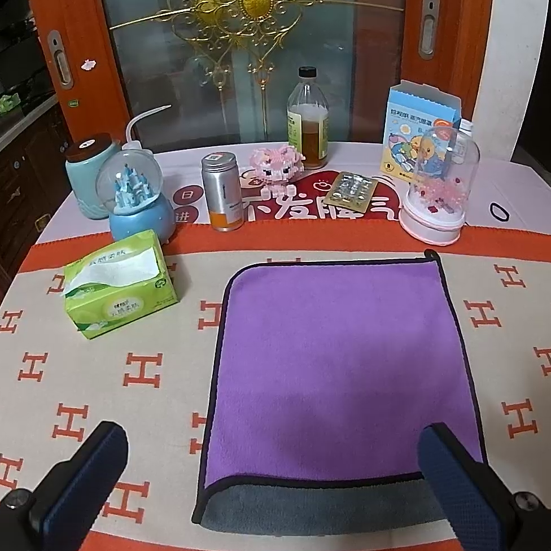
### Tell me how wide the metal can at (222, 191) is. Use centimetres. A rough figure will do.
To grasp the metal can at (222, 191), the gripper must open about 5 centimetres.

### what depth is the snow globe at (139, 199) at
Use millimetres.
The estimated depth of the snow globe at (139, 199) from the camera is 447 millimetres.

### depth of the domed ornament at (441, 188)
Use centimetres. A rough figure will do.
Measured from the camera, the domed ornament at (441, 188) is 42 centimetres away.

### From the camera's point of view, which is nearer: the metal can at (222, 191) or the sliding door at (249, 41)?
Of the metal can at (222, 191) and the sliding door at (249, 41), nearest the camera position is the metal can.

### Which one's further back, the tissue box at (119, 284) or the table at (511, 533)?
Between the tissue box at (119, 284) and the table at (511, 533), the greater distance from the camera belongs to the tissue box.

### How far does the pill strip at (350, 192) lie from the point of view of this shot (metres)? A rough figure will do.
Seen from the camera, the pill strip at (350, 192) lies at a depth of 0.55 metres.

